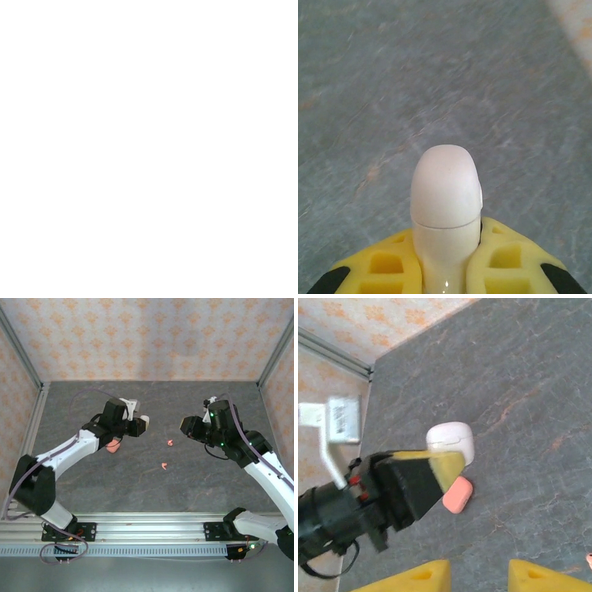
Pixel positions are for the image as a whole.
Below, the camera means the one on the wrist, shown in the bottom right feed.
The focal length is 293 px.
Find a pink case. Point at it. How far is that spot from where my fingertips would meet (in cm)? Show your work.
Where the fingertips would meet: pixel (480, 573), depth ≈ 9.3 cm
Pink case: pixel (457, 494), depth ≈ 48.4 cm
Ahead = object depth - fingertip depth = 48.4 - 9.3 = 39.1 cm
Right of the fingertips ≈ -3.4 cm
Down from the fingertips ≈ 1.6 cm
Distance = √(ahead² + right² + down²) = √(39.1² + (-3.4)² + 1.6²) = 39.3 cm
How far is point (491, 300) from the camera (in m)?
0.578
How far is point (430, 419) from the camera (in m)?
0.608
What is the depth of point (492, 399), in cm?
51.2
